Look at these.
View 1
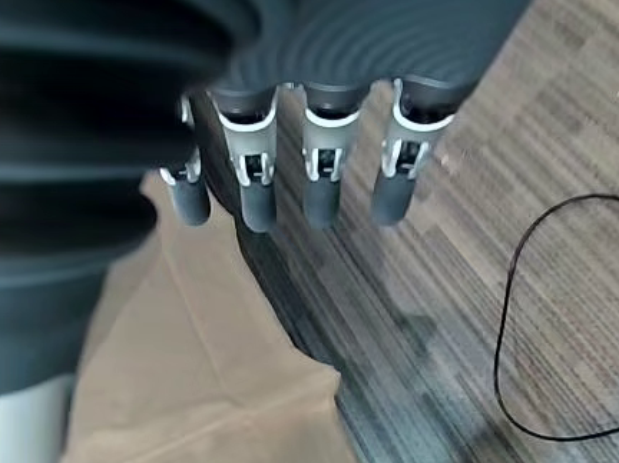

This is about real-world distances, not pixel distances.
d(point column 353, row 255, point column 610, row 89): 42.3 centimetres
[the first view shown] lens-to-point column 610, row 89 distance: 66.2 centimetres
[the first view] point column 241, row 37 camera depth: 6.9 centimetres
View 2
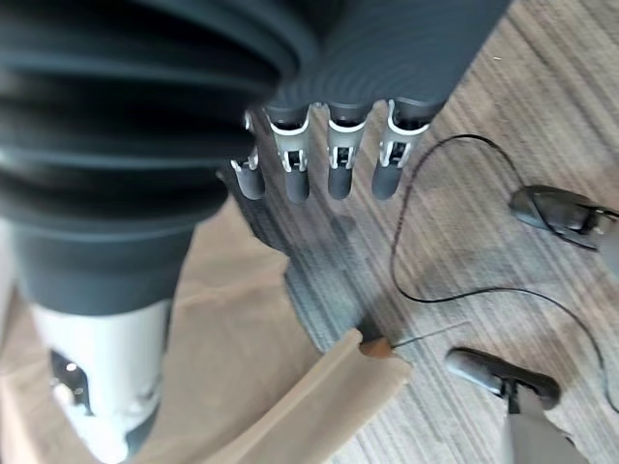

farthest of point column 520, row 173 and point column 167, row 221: Point column 520, row 173
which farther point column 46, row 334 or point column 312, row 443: Point column 312, row 443
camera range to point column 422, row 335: 65.8 centimetres
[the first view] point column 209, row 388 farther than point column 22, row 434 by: 39.7 centimetres
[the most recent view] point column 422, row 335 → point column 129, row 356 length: 68.7 centimetres
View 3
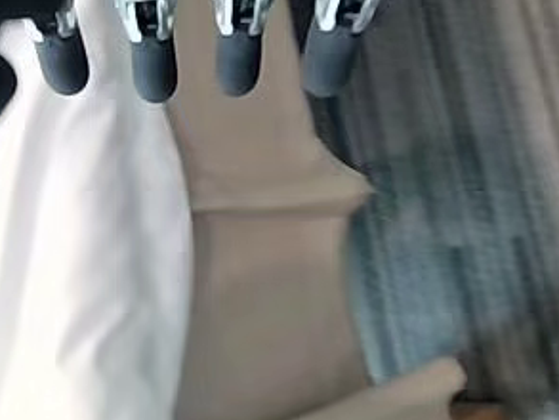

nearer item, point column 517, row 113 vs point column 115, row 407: Point column 115, row 407
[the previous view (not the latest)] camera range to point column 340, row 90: 8.2 centimetres
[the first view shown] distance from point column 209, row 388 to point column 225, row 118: 39.7 centimetres
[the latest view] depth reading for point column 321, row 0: 14.3 centimetres
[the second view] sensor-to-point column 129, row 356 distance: 6.9 centimetres
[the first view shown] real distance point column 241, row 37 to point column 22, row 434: 7.3 centimetres
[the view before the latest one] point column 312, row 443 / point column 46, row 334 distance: 43.0 centimetres
